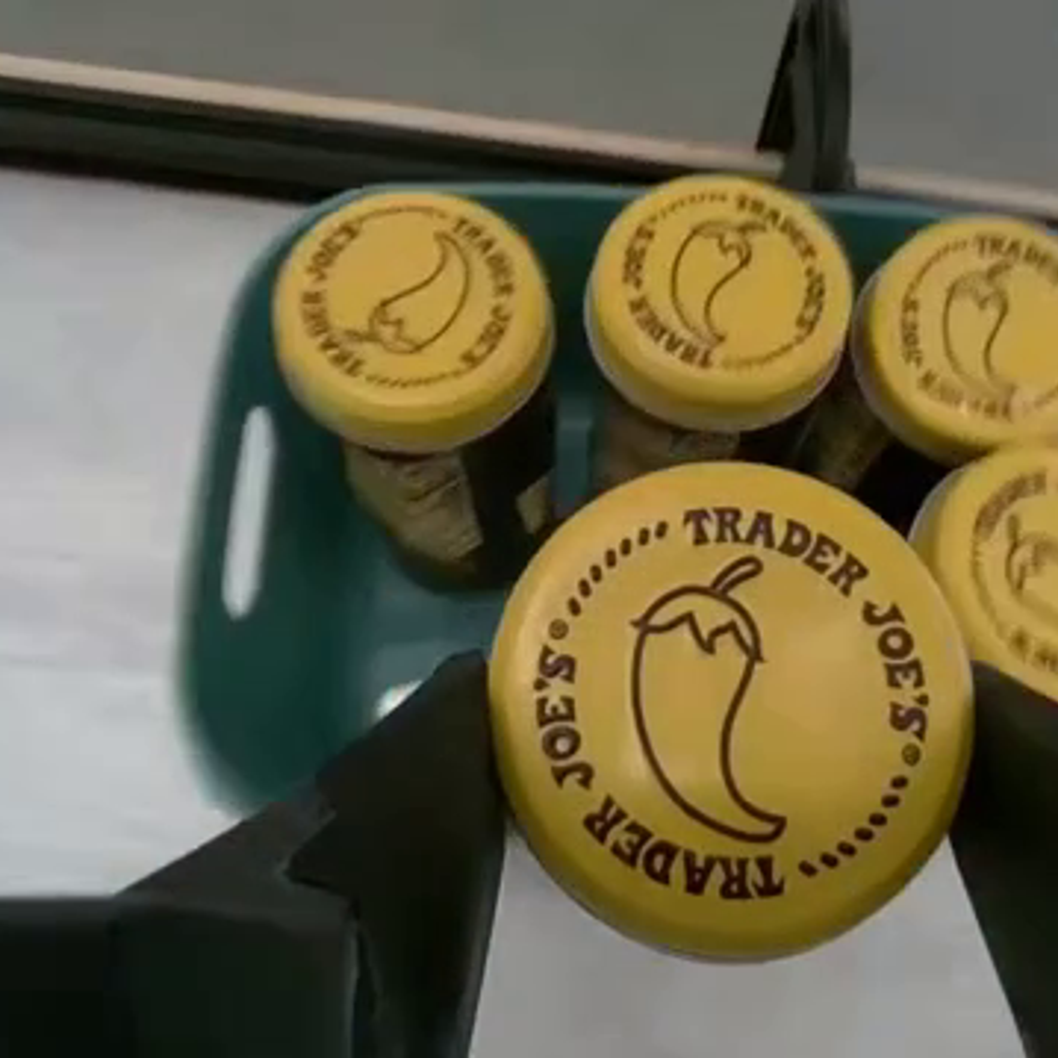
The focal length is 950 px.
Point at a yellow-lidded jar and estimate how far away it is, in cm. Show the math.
Position in the image: (732, 702)
Edges: (730, 464), (730, 959)
Size in the image = 959 - 464 = 495 px
True size ≈ 4.6 cm
Distance from the camera = focal length · true size / size in the image = 950 · 4.6 / 495 = 8.8 cm
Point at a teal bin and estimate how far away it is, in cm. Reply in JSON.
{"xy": [284, 632], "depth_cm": 22.3}
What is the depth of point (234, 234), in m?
0.30
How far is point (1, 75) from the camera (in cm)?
30.2
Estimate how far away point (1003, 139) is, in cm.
39.4
